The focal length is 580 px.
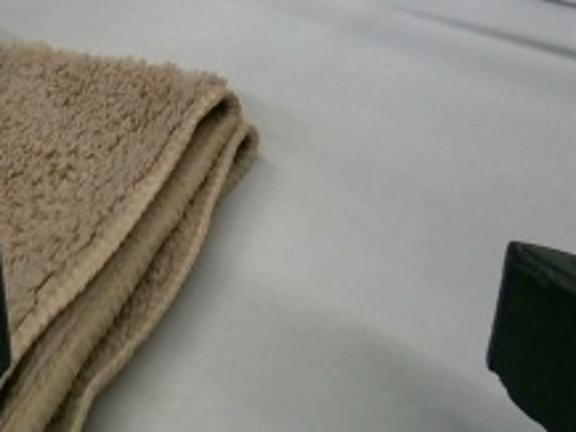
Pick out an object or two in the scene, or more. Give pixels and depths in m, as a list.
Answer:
- towel (35,178): 0.154 m

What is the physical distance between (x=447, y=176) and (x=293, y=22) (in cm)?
8.1

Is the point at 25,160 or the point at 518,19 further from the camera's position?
the point at 518,19

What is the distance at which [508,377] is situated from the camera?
95 mm

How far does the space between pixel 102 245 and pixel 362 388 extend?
0.226 feet

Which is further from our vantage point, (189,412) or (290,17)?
(290,17)

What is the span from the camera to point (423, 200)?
0.159 meters

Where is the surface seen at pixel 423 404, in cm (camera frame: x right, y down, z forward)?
(2.9, 4.1, 13.0)

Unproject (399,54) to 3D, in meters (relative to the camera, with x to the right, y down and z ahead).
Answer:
(0.034, -0.051, 0.189)

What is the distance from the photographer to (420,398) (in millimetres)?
130

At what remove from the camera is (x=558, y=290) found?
0.275 feet

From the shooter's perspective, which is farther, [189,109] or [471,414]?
[189,109]

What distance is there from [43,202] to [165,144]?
0.037m

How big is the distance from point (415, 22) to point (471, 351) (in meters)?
0.111

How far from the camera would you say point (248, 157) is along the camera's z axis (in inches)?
6.70

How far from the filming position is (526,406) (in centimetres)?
9.1

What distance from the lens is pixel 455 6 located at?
19.8 centimetres

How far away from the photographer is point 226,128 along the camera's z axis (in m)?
0.159
